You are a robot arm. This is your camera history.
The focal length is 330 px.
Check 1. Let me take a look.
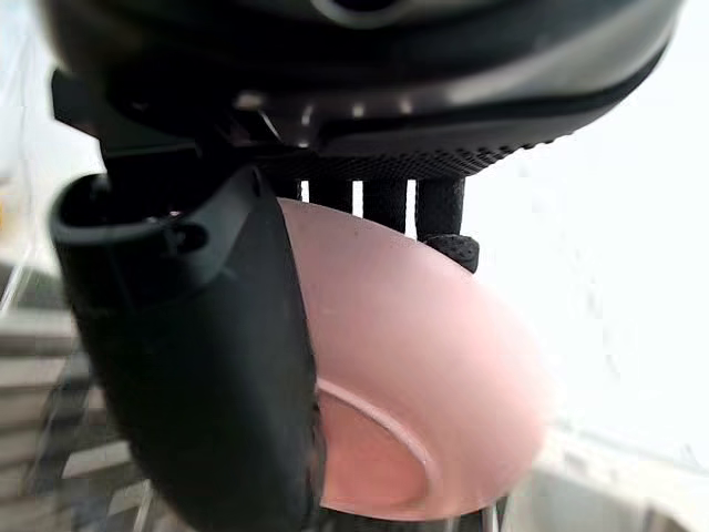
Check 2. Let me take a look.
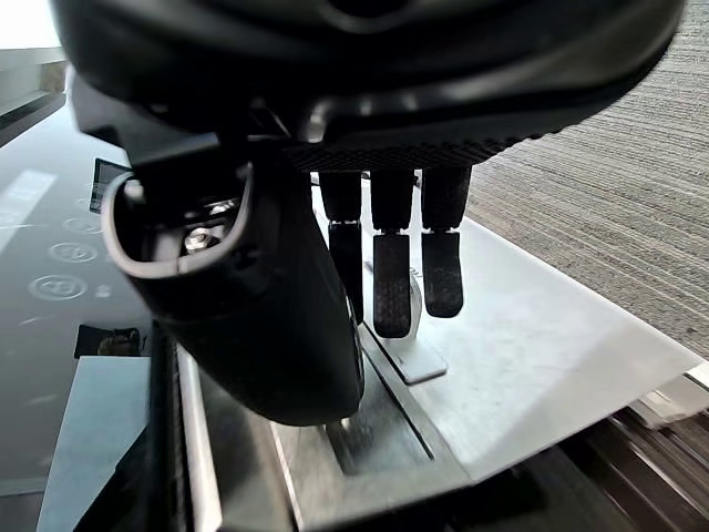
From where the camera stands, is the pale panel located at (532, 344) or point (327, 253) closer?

Point (327, 253).

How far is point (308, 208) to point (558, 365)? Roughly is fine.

0.14 meters.

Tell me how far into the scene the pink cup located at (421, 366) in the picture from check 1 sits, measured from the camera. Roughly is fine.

0.09 meters.

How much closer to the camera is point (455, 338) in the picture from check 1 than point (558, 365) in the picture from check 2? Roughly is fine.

0.06 meters.

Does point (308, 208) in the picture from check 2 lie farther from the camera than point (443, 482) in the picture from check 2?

No.

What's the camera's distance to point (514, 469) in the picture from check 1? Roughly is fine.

0.10 meters.

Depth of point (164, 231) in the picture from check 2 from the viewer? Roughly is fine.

0.05 meters.

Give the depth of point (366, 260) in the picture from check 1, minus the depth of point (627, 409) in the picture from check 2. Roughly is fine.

-0.10 meters.

